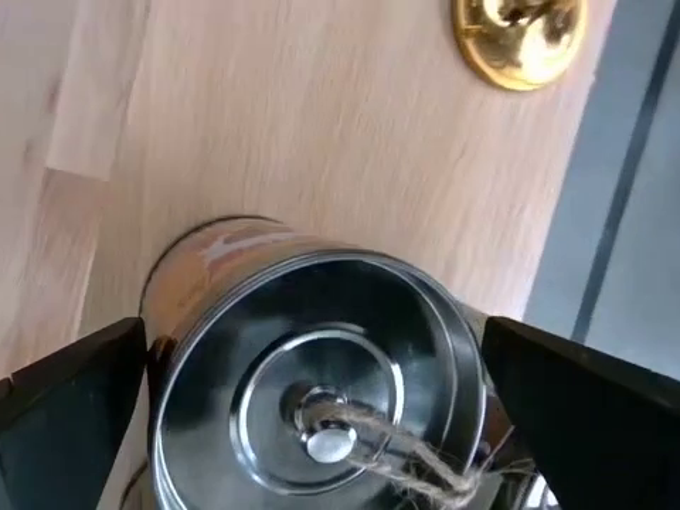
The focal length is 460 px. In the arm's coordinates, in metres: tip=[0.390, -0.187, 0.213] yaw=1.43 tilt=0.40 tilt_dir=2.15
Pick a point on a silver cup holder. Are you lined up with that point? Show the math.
Silver cup holder: at (315, 374)
Going straight down, the gripper lands at: (326, 335)
Offset right in the picture ≈ -0.006 m
Offset up in the picture ≈ -0.007 m
Picture right, in the arm's axes = (cos(yaw), sin(yaw)) = (cos(1.43), sin(1.43)) = (0.140, 0.990)
Picture up, in the arm's axes = (-sin(yaw), cos(yaw)) = (-0.990, 0.140)
Move = offset right · picture right + offset up · picture up = -0.006 · (0.140, 0.990) + (-0.007) · (-0.990, 0.140) = (0.006, -0.007) m
Goal = tip + move = (0.390, -0.187) + (0.006, -0.007) = (0.396, -0.194) m
Distance to move = √(0.006² + (-0.007)²) = 0.009 m
Lined up (within 0.02 m)? 0.009 < 0.02, so yes
